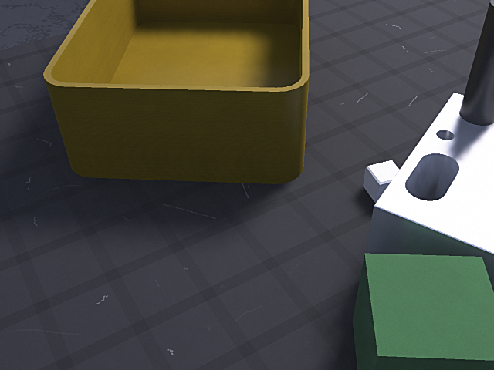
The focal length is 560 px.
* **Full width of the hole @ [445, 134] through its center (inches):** 0.4 inches
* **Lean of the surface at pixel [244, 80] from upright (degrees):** 90 degrees
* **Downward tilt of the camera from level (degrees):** 42 degrees
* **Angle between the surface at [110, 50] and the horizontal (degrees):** 90 degrees
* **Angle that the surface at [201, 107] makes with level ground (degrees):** 90 degrees
